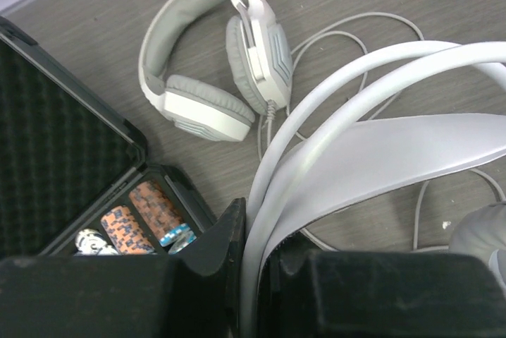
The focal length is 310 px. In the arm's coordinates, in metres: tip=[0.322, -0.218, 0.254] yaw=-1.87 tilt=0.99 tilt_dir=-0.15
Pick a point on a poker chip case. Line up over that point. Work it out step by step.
Poker chip case: at (54, 165)
Going straight down, the gripper lands at: (298, 203)
Offset right in the image ≈ -0.292 m
Offset up in the image ≈ 0.047 m
Image right, in the arm's axes = (cos(yaw), sin(yaw)) = (cos(-1.87), sin(-1.87)) = (-0.295, -0.956)
Image up, in the arm's axes = (-sin(yaw), cos(yaw)) = (0.956, -0.295)
Move = offset right * image right + offset up * image up = -0.292 * (-0.295, -0.956) + 0.047 * (0.956, -0.295) = (0.131, 0.265) m
Goal = tip + move = (0.322, -0.218) + (0.131, 0.265) = (0.453, 0.047) m
Length of the move = sqrt(0.131^2 + 0.265^2) = 0.296 m
Lined up already (within 0.02 m)? 0.296 >= 0.02, so no
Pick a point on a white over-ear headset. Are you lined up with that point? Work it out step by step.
White over-ear headset: at (208, 113)
Going straight down, the gripper lands at: (298, 203)
Offset right in the image ≈ -0.081 m
Offset up in the image ≈ 0.092 m
Image right, in the arm's axes = (cos(yaw), sin(yaw)) = (cos(-1.87), sin(-1.87)) = (-0.295, -0.956)
Image up, in the arm's axes = (-sin(yaw), cos(yaw)) = (0.956, -0.295)
Move = offset right * image right + offset up * image up = -0.081 * (-0.295, -0.956) + 0.092 * (0.956, -0.295) = (0.112, 0.050) m
Goal = tip + move = (0.322, -0.218) + (0.112, 0.050) = (0.434, -0.168) m
Length of the move = sqrt(0.112^2 + 0.050^2) = 0.123 m
Lined up (within 0.02 m)? 0.123 >= 0.02, so no
